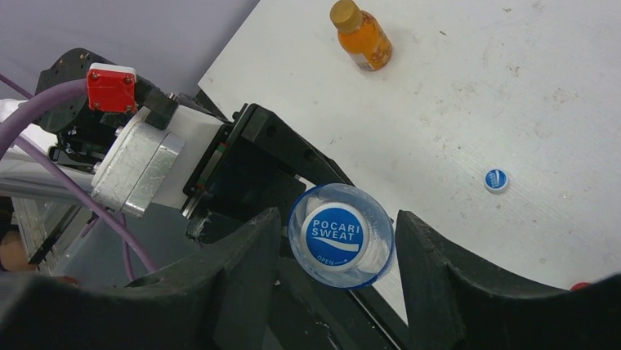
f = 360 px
Q1. Does the small orange bottle near (364, 42) have a width larger than 8.9 centimetres? (Y/N)
A1. N.

Q2. Which side is the blue-and-white round plastic screw cap near (497, 181) on compared to the blue-labelled bottle near (340, 231) in the image, right or left?
A2. Right.

Q3. Is the orange-gold cap near (345, 13) slimmer than 2 centimetres? (Y/N)
A3. N.

Q4. in terms of distance from the camera, is the orange-gold cap near (345, 13) farther or closer than the blue-labelled bottle near (340, 231)?
A4. Farther.

Q5. Picture-wise, does getting the orange-gold cap near (345, 13) to the blue-and-white round plastic screw cap near (497, 181) require moving it down or up?
A5. Down.

Q6. i want the small orange bottle near (364, 42) where the blue-labelled bottle near (340, 231) is. how far left/right, up/down and forward/back in camera terms? (Unit: centimeters)
A6. 3.2 centimetres left; 21.8 centimetres down; 32.1 centimetres back.

